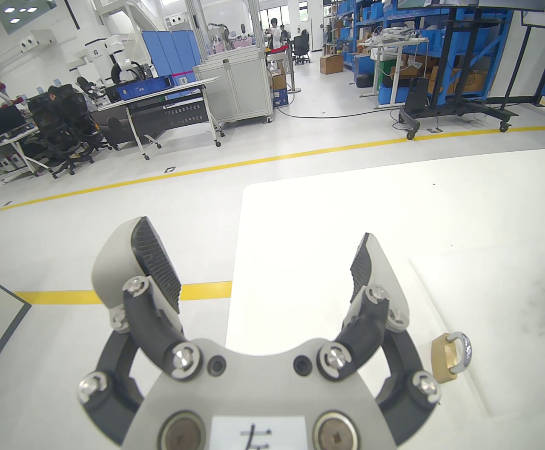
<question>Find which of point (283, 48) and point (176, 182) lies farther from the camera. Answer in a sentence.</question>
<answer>Point (283, 48) is deeper.</answer>
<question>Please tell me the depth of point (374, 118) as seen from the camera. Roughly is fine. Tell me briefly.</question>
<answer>Around 8 ft.</answer>
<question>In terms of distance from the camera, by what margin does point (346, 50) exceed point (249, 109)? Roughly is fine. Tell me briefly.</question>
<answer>5 ft more distance.</answer>
